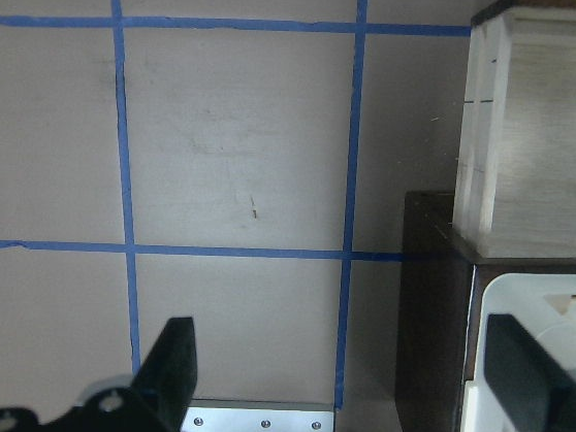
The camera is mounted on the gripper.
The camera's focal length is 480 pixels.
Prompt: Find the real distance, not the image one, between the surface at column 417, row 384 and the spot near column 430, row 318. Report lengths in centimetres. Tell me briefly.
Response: Roughly 8.4 cm in a straight line.

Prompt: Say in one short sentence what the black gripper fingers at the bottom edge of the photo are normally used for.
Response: They are normally used for grasping and holding objects.

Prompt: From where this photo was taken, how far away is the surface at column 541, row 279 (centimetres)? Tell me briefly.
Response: The surface at column 541, row 279 sits about 30.2 cm away.

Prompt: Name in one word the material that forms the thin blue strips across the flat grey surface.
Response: Tape

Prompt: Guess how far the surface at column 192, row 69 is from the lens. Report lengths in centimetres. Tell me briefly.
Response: Close to 48.5 cm.

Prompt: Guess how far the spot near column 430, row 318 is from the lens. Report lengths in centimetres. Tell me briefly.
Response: It's roughly 40.6 cm from the lens.

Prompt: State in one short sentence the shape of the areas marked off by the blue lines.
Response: The areas marked off by the blue lines are rectangular.

